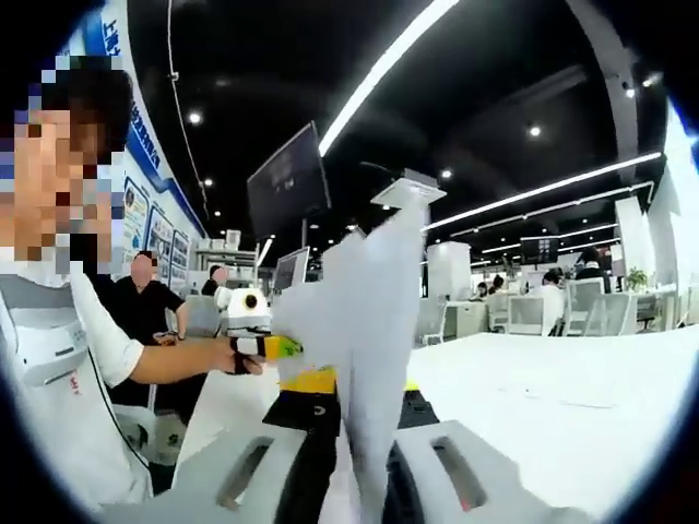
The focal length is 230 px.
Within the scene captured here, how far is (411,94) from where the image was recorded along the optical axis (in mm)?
1869

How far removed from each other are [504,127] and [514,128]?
6.63 inches

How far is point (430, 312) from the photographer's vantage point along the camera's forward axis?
248.2 cm

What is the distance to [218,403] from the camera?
0.33 metres

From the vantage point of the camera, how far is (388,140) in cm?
269.5

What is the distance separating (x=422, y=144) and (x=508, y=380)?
3.07 meters

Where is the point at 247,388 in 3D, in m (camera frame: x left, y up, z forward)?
(0.233, -0.279, 0.429)

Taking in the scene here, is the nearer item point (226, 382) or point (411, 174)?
point (226, 382)

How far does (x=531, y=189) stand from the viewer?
321.5 centimetres

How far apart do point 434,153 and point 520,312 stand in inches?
94.13

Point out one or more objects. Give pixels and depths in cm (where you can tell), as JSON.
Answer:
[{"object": "white shirt", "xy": [96, 437]}, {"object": "table", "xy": [568, 404]}, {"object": "monitor", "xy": [289, 180], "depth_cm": 86.6}]

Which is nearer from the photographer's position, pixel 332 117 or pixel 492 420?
pixel 492 420

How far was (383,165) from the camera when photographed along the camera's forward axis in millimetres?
3282

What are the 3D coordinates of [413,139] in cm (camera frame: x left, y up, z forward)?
(-83.2, 166.6, 261.9)

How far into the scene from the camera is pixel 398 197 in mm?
3536

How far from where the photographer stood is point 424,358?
27.61 inches

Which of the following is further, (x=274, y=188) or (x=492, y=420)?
(x=274, y=188)

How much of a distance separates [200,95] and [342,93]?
5.324 feet
